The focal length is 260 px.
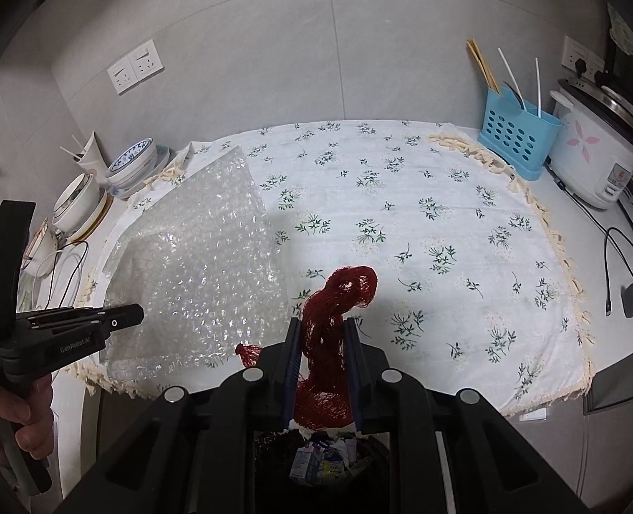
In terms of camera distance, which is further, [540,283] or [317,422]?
[540,283]

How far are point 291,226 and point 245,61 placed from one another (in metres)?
0.380

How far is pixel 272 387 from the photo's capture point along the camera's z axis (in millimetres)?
73

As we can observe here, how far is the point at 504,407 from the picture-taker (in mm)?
177

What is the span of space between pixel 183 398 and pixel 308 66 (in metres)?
0.550

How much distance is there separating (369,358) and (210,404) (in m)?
0.057

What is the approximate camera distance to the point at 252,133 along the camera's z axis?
53.9cm

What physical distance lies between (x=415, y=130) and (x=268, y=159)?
308 millimetres

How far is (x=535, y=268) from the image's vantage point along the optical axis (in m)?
0.254

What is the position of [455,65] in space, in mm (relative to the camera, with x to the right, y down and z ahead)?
(275, -389, 353)

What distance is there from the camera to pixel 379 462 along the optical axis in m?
0.364

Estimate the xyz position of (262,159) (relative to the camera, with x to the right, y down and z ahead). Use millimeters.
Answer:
(-107, -191, 471)

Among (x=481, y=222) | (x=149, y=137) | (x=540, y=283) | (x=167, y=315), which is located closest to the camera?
(x=167, y=315)

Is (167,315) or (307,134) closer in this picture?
(167,315)

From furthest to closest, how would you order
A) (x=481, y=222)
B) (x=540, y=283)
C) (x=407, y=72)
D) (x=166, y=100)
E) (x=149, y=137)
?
(x=149, y=137) → (x=166, y=100) → (x=407, y=72) → (x=481, y=222) → (x=540, y=283)

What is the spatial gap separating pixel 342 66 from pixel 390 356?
50.6 centimetres

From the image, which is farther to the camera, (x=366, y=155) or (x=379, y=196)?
(x=366, y=155)

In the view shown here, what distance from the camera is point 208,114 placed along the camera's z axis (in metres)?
0.503

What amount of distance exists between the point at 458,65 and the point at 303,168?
0.394 metres

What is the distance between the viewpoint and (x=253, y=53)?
1.263 ft

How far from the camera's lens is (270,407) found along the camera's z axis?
6.6 cm

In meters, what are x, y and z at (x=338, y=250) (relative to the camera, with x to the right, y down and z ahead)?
(0.027, -0.008, 0.319)

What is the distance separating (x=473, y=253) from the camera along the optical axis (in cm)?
28.5
